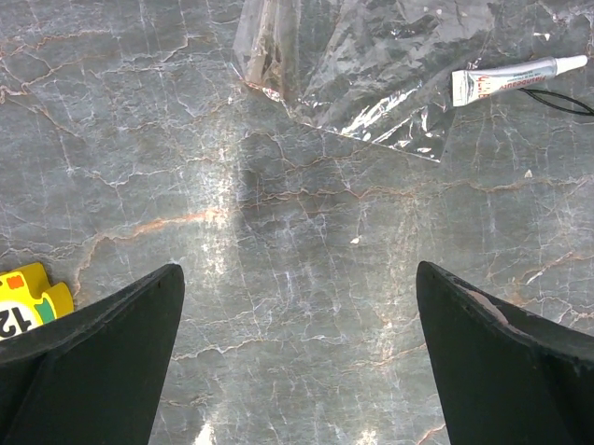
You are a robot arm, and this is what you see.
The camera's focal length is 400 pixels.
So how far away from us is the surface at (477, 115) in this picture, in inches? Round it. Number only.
9

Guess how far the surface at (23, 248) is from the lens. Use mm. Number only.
240

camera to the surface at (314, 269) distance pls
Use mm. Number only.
242

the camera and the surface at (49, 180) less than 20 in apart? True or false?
true

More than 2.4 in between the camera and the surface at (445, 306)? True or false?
true

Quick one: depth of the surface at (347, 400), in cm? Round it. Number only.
26

